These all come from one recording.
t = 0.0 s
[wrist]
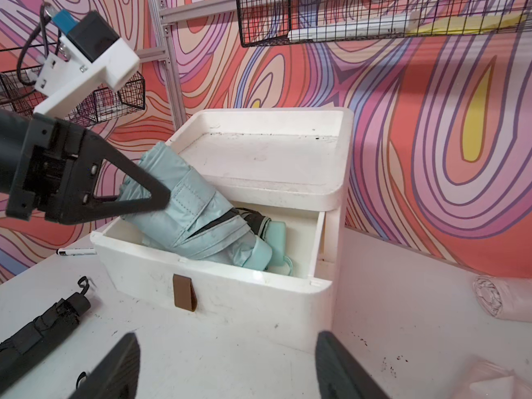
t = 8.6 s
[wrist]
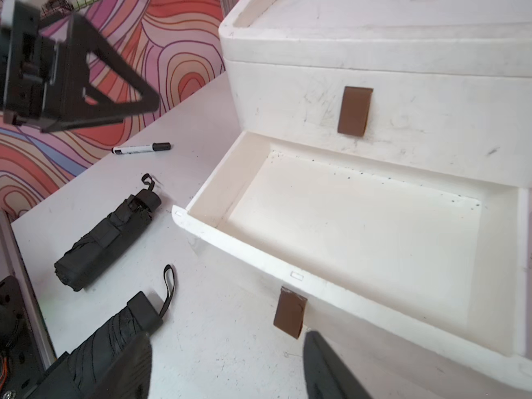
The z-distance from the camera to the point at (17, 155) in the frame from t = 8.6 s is 50.9 cm.
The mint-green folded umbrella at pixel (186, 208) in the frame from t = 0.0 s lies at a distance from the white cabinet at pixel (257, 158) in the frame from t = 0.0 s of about 17.8 cm.
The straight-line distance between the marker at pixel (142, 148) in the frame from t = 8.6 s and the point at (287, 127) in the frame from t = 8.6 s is 41.7 cm.
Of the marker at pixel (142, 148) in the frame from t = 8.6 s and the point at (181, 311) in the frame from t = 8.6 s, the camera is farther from the marker at pixel (142, 148) in the frame from t = 8.6 s.
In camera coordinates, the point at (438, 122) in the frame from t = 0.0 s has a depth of 51.8 cm.
